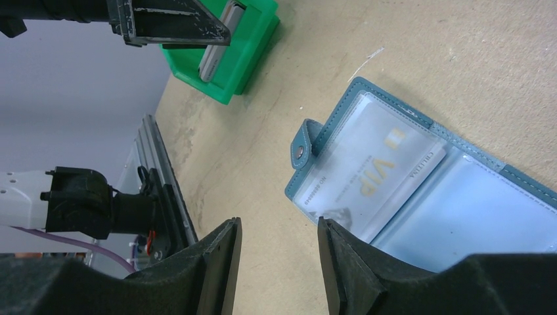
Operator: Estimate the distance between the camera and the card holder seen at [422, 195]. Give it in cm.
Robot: 15.6 cm.
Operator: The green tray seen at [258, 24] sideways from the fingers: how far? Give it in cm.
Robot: Left by 2.3 cm.
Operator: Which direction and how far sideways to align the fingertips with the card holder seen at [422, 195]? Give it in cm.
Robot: Right by 7.9 cm.
